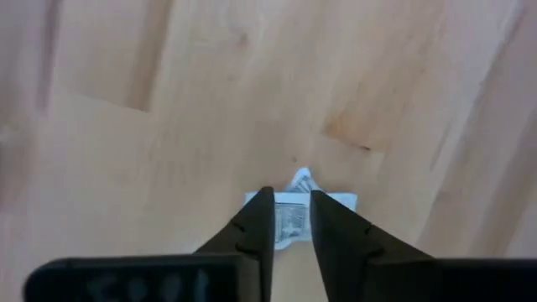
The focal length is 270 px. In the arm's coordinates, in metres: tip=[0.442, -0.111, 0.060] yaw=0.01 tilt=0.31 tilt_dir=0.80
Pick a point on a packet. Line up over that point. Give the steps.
Packet: pixel (292, 220)
Spot straight below the gripper: (273, 179)
Gap right in the picture ≈ 0.012 m
Gap up in the picture ≈ -0.024 m
Picture right, in the arm's axes = (cos(yaw), sin(yaw)) = (cos(0.01), sin(0.01)) = (1.000, 0.010)
Picture up, in the arm's axes = (-sin(yaw), cos(yaw)) = (-0.010, 1.000)
Move = gap right · picture right + gap up · picture up = 0.012 · (1.000, 0.010) + (-0.024) · (-0.010, 1.000) = (0.012, -0.024) m
Target = tip + move = (0.442, -0.111) + (0.012, -0.024) = (0.454, -0.135) m
Distance to move = √(0.012² + (-0.024)²) = 0.027 m
Lined up before moving (within 0.02 m)? 0.027 ≥ 0.02, so no
